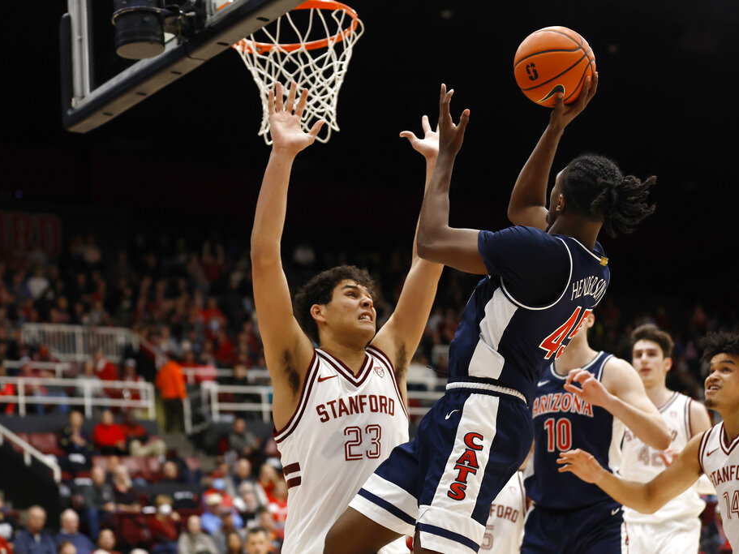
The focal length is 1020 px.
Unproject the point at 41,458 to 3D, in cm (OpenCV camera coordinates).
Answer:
(-355, 197, 1114)

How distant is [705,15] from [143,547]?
10.3 metres

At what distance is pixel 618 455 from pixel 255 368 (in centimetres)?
1113

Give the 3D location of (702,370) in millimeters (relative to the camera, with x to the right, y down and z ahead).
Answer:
(6667, 1870, 20410)

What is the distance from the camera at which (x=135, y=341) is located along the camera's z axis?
1587cm

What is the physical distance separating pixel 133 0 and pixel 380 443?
8.93ft

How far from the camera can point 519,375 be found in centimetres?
367

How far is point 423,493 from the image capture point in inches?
138

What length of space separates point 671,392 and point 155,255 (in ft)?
42.4

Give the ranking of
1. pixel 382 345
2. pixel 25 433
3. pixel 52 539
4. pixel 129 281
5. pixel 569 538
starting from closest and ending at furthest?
pixel 382 345 → pixel 569 538 → pixel 52 539 → pixel 25 433 → pixel 129 281

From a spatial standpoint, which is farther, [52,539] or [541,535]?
[52,539]

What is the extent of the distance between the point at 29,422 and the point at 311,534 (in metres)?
9.45

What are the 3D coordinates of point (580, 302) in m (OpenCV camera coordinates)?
(0.76, 0.09, 3.70)

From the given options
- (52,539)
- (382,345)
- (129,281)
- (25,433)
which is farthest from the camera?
(129,281)

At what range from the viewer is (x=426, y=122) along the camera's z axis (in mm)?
4653

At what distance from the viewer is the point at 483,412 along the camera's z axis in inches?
140

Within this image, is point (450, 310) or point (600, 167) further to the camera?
point (450, 310)

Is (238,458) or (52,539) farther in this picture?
(238,458)

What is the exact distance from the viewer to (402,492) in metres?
3.61

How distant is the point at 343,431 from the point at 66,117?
300cm

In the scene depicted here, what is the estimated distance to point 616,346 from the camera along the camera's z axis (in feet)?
67.0

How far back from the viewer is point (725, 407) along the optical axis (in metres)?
5.08

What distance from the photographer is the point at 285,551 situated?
410 cm
